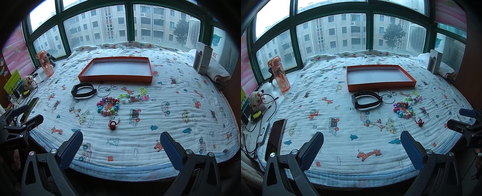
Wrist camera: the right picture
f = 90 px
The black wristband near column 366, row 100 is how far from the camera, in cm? Approximately 30.9 cm.
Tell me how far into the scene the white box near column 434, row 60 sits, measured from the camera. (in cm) It's roughly 44.2 cm from the lens.
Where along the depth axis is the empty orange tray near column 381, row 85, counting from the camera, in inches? I'd estimate 13.5 in.
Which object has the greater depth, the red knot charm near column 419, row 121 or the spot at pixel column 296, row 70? The spot at pixel column 296, row 70 is more distant.
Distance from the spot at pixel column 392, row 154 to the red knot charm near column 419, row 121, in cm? They're about 13.2 cm apart.
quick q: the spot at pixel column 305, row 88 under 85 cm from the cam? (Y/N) Y
